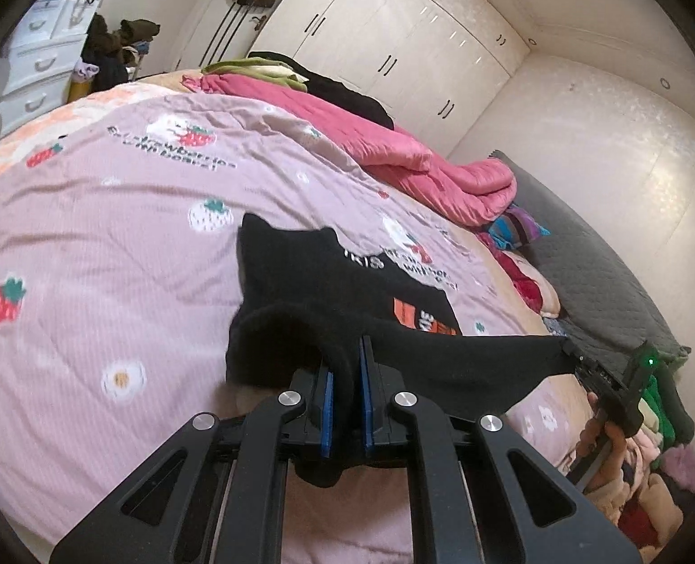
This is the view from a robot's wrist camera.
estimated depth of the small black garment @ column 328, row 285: 357 millimeters
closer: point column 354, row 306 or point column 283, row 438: point column 283, row 438
